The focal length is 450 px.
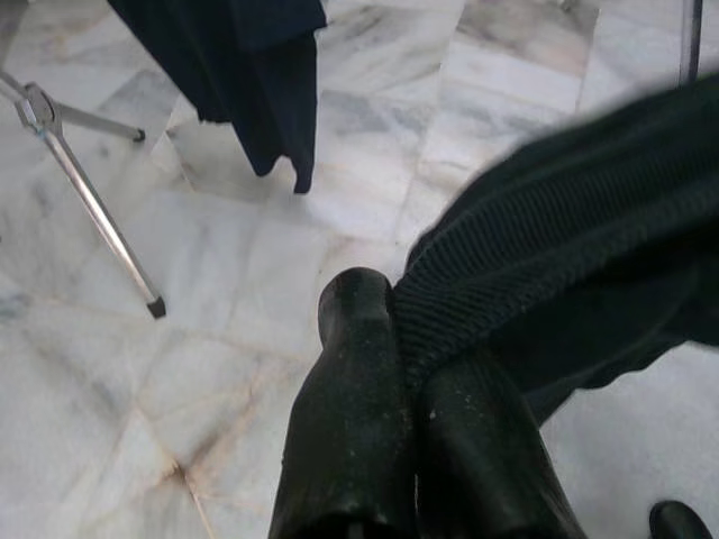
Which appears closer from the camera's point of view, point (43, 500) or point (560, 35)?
point (43, 500)

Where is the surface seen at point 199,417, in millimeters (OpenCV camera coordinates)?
(-265, 237, 741)

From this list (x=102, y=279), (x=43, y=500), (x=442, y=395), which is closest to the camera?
(x=442, y=395)

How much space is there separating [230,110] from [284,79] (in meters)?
0.12

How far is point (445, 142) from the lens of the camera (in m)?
0.93

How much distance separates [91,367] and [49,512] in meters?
0.23

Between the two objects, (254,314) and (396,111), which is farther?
(396,111)

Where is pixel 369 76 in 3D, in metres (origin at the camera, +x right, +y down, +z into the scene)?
(0.021, -0.453, 1.031)

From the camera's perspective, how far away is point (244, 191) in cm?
91.8

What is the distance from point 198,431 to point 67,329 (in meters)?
0.33

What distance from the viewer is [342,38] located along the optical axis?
110.0 cm

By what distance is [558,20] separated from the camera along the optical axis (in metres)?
1.04

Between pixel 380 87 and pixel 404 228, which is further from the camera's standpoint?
pixel 380 87

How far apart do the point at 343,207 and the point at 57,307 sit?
1.880 ft

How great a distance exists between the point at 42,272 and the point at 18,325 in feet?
0.35

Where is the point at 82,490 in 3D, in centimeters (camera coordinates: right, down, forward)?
(-44.2, 34.5, 71.5)

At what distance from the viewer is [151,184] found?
37.30 inches

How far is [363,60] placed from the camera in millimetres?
1057

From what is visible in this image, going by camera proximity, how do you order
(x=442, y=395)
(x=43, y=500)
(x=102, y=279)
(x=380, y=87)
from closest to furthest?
(x=442, y=395) → (x=43, y=500) → (x=102, y=279) → (x=380, y=87)

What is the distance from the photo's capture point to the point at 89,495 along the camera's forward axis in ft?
2.33

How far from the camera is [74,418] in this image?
2.505 feet

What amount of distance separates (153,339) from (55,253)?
0.30 meters

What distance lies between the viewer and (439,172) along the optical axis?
0.89 metres
